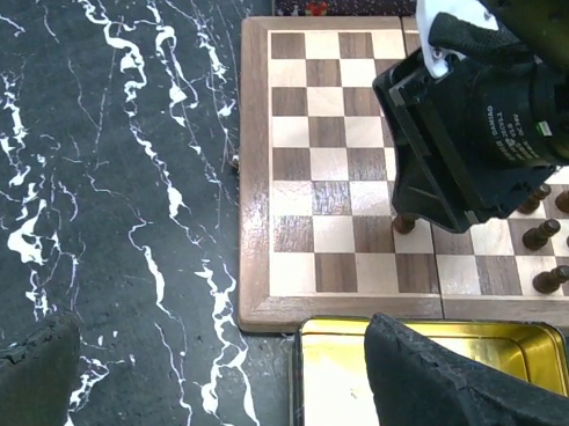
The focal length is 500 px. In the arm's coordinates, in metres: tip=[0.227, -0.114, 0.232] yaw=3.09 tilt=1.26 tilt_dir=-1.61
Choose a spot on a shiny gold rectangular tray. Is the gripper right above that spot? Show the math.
Shiny gold rectangular tray: pixel (518, 347)
Going straight down, the gripper lands at: (227, 405)
Error right in the picture ≈ 0.204 m
Error up in the picture ≈ 0.038 m
Picture right, in the arm's axes = (cos(yaw), sin(yaw)) = (cos(3.09), sin(3.09)) = (-0.999, 0.052)
Picture up, in the arm's axes = (-sin(yaw), cos(yaw)) = (-0.052, -0.999)
Move = error right × picture right + error up × picture up = 0.204 × (-0.999, 0.052) + 0.038 × (-0.052, -0.999) = (-0.206, -0.027) m
Goal = tip + move = (0.227, -0.114) + (-0.206, -0.027) = (0.021, -0.141) m
Distance to move = √((-0.206)² + (-0.027)²) = 0.208 m
Lined up (within 0.02 m)? 0.208 ≥ 0.02, so no
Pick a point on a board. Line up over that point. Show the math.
Board: pixel (328, 261)
Going straight down, the gripper lands at: (227, 405)
Error right in the picture ≈ 0.073 m
Error up in the picture ≈ 0.100 m
Picture right, in the arm's axes = (cos(yaw), sin(yaw)) = (cos(3.09), sin(3.09)) = (-0.999, 0.052)
Picture up, in the arm's axes = (-sin(yaw), cos(yaw)) = (-0.052, -0.999)
Move = error right × picture right + error up × picture up = 0.073 × (-0.999, 0.052) + 0.100 × (-0.052, -0.999) = (-0.078, -0.096) m
Goal = tip + move = (0.227, -0.114) + (-0.078, -0.096) = (0.149, -0.210) m
Distance to move = √((-0.078)² + (-0.096)²) = 0.124 m
Lined up to begin with (within 0.02 m)? 0.124 ≥ 0.02, so no
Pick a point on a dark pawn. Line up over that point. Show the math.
Dark pawn: pixel (535, 237)
Going straight down, the gripper lands at: (227, 405)
Error right in the picture ≈ 0.221 m
Error up in the picture ≈ 0.114 m
Picture right, in the arm's axes = (cos(yaw), sin(yaw)) = (cos(3.09), sin(3.09)) = (-0.999, 0.052)
Picture up, in the arm's axes = (-sin(yaw), cos(yaw)) = (-0.052, -0.999)
Move = error right × picture right + error up × picture up = 0.221 × (-0.999, 0.052) + 0.114 × (-0.052, -0.999) = (-0.227, -0.102) m
Goal = tip + move = (0.227, -0.114) + (-0.227, -0.102) = (0.000, -0.216) m
Distance to move = √((-0.227)² + (-0.102)²) = 0.249 m
Lined up to begin with (within 0.02 m)? 0.249 ≥ 0.02, so no
